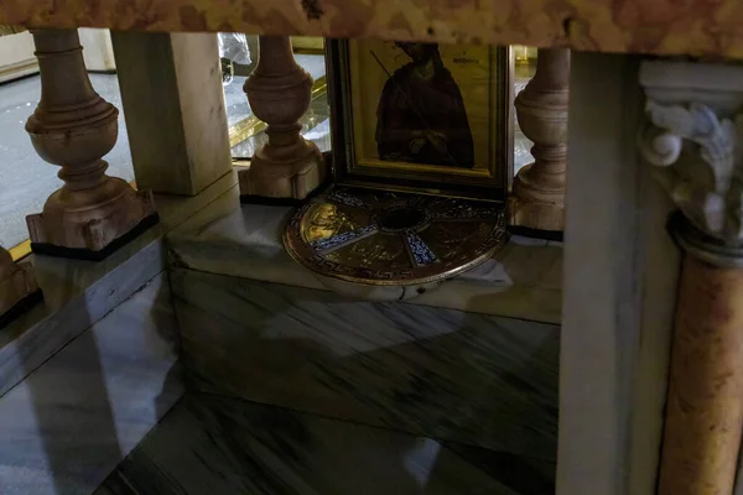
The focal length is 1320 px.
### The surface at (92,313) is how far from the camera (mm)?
Looks like 2283 mm.

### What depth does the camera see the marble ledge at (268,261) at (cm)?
It's 236.4 cm away.

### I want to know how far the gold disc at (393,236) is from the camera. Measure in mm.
That's 2382 mm.

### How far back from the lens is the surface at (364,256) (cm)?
231.7 cm.

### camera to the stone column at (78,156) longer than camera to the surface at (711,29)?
yes

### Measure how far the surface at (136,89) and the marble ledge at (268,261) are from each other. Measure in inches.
I'd say 18.7 in.

